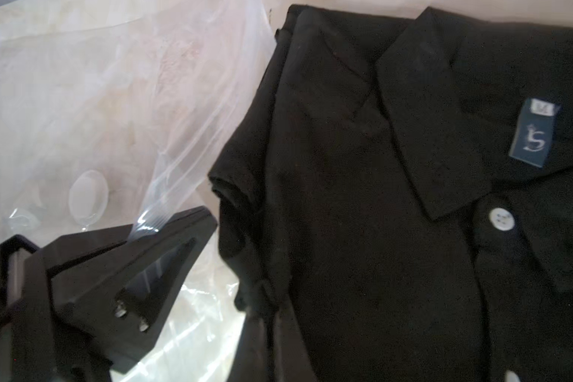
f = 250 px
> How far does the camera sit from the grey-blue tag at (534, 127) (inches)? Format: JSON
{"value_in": 5.3}
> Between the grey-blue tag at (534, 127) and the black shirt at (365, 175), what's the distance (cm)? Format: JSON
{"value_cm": 8.9}
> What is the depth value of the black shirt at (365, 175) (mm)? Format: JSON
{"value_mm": 149}
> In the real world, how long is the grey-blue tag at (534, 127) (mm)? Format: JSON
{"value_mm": 34}
